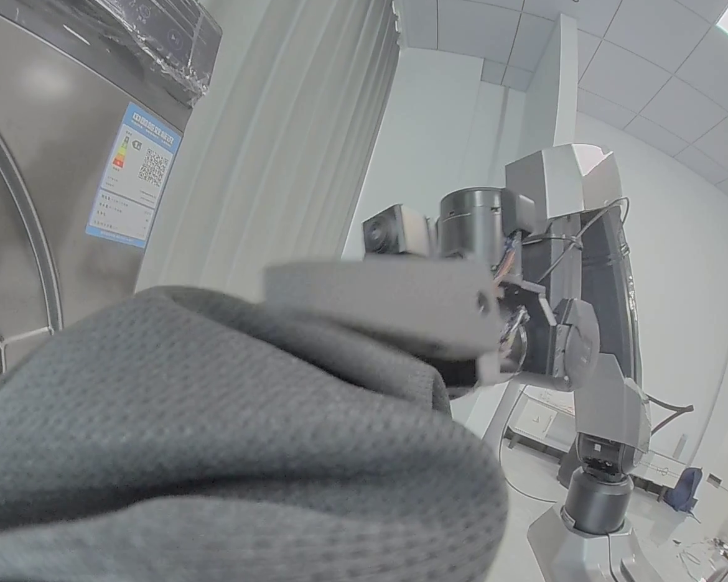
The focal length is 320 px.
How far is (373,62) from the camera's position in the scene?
6.060 ft

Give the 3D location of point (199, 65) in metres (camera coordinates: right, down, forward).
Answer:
(-0.131, -0.206, 0.231)

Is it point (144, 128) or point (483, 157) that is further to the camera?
point (483, 157)

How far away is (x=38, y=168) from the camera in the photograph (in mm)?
132

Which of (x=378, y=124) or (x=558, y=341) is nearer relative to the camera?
(x=558, y=341)

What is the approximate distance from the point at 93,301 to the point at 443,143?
2603 mm

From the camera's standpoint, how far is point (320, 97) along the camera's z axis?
1.354m

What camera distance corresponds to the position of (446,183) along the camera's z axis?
2401mm

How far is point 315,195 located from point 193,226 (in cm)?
89.0

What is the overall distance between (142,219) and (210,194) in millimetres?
737

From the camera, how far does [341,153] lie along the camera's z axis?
1808 mm

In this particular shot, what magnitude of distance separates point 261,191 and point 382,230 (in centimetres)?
110.4

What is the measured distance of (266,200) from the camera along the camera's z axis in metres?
1.208

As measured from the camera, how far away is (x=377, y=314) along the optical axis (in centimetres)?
7.6

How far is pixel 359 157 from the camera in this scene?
7.005 feet

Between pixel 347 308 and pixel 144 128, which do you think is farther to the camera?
pixel 144 128

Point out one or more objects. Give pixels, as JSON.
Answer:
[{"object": "garment", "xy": [176, 469]}]

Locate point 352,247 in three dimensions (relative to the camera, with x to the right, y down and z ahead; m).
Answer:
(-0.081, -0.327, 2.438)
